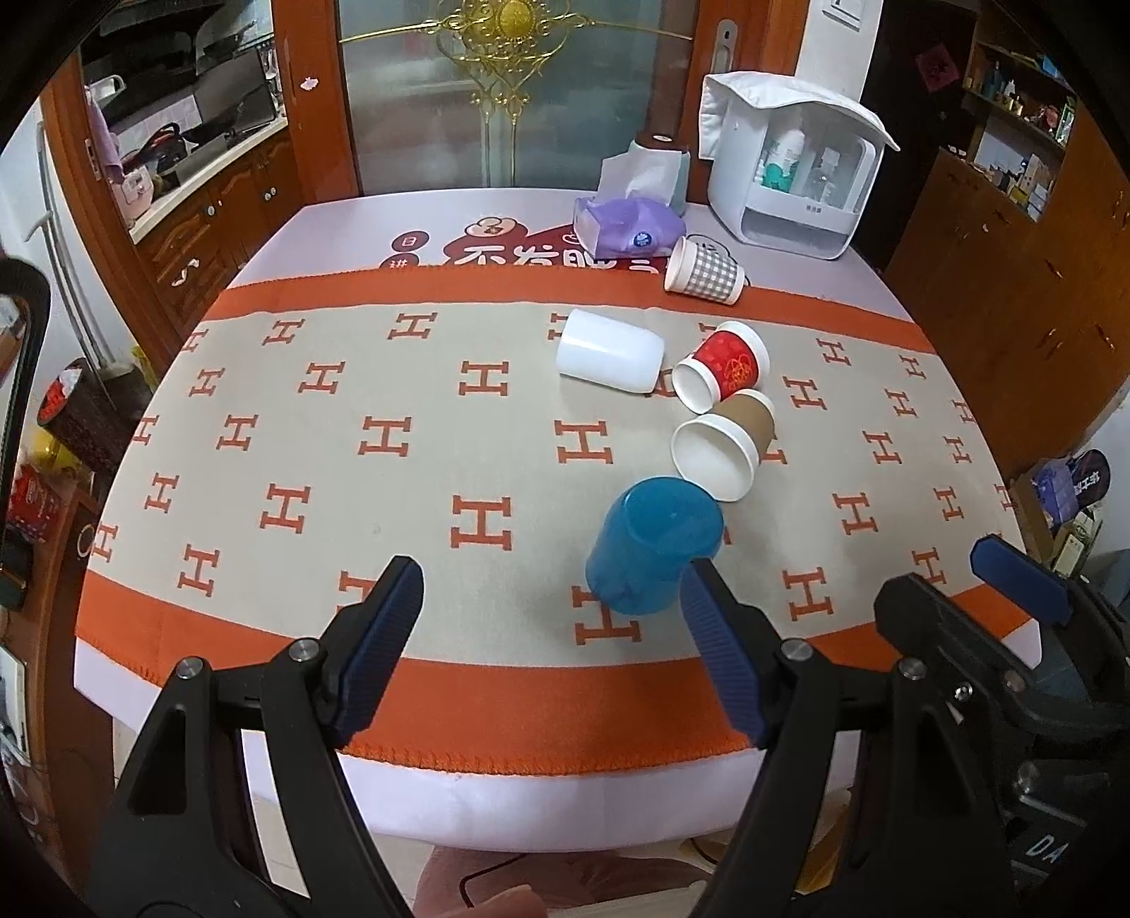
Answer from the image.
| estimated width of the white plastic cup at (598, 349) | 0.061 metres |
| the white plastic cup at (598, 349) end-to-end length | 0.095 metres |
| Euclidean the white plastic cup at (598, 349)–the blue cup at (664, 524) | 0.204 metres |
